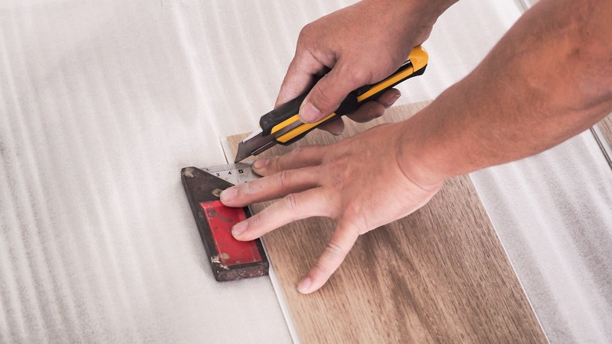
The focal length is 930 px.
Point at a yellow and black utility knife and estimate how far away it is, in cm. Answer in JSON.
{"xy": [297, 129], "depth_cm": 76.6}
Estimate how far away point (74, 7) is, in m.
0.823
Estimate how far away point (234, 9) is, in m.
0.883
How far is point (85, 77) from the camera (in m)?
0.785
